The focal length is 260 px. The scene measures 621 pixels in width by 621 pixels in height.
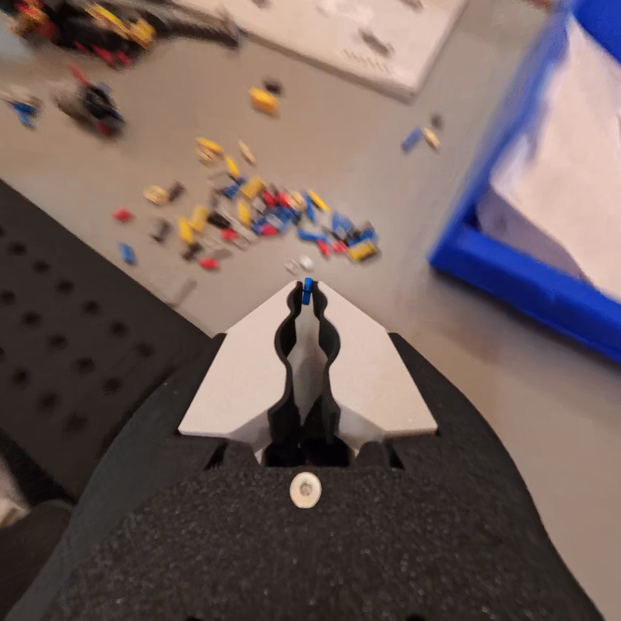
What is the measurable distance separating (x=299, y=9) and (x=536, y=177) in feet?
0.99

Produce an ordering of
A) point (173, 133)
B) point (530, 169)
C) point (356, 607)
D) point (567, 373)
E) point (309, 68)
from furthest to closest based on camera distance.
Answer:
1. point (309, 68)
2. point (173, 133)
3. point (567, 373)
4. point (530, 169)
5. point (356, 607)

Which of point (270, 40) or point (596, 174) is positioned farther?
point (270, 40)

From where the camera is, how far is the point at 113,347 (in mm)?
147

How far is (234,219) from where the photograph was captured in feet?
0.63

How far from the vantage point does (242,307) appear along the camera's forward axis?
0.586 feet

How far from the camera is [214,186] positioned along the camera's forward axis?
0.652 feet

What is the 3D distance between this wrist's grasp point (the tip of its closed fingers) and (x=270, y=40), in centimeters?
26.7

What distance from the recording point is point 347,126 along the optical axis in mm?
230

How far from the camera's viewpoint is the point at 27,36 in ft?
0.80

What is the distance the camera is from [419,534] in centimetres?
4.4

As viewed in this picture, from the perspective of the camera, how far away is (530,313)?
0.16 meters

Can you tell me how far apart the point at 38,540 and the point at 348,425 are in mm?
224

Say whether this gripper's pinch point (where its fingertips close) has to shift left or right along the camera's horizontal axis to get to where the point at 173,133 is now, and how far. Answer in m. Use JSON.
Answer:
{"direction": "left", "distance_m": 0.114}

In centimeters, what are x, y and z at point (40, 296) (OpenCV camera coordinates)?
(-15.9, -0.8, 15.3)

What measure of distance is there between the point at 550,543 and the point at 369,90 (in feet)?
1.04

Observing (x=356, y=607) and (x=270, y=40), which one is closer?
(x=356, y=607)

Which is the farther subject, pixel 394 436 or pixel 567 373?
pixel 567 373

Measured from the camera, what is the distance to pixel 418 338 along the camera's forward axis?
178 mm

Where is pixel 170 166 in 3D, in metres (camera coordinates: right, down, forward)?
(-0.112, -0.115, 0.209)

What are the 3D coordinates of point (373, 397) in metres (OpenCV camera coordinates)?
(0.017, 0.024, 0.072)

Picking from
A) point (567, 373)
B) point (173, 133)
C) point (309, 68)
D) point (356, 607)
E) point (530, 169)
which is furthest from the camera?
point (309, 68)

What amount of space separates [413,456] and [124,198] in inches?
9.71

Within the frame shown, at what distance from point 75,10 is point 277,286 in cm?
32.7

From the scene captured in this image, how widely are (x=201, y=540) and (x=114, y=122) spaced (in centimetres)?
29.9

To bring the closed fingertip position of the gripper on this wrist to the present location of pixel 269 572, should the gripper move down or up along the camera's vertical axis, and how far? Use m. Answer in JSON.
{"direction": "down", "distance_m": 0.055}

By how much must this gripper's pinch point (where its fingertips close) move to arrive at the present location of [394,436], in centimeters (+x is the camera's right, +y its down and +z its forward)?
(2.1, 4.6, -8.9)
